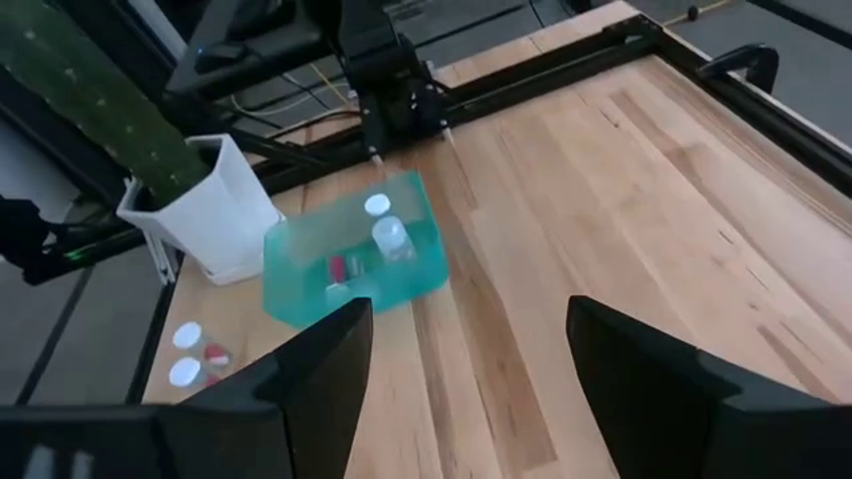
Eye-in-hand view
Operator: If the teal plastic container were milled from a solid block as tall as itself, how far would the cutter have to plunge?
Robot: ~5.8 centimetres
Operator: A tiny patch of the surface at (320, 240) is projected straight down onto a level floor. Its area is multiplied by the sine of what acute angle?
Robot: ~12 deg
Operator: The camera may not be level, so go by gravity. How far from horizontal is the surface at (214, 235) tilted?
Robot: ~85 deg
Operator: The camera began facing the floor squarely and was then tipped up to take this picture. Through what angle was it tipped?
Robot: ~44 deg
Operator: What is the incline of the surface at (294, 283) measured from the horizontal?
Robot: ~86 deg
